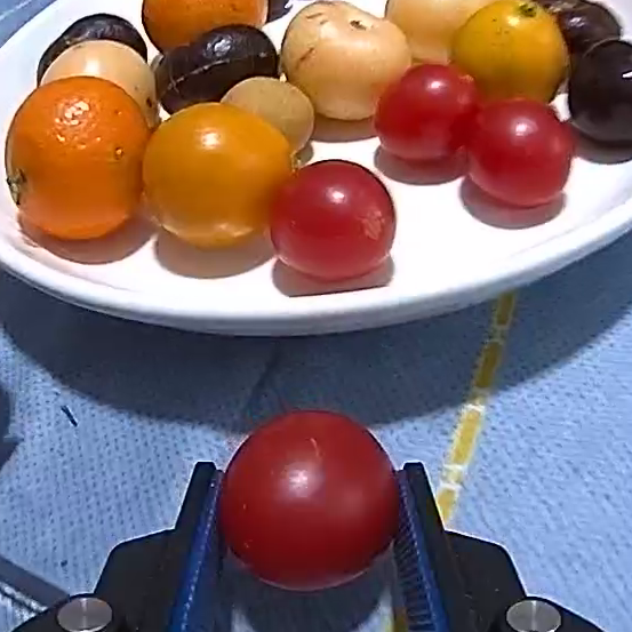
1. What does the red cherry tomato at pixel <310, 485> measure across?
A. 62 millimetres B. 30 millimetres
B. 30 millimetres
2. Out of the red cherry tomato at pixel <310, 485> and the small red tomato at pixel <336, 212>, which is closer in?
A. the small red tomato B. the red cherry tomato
B. the red cherry tomato
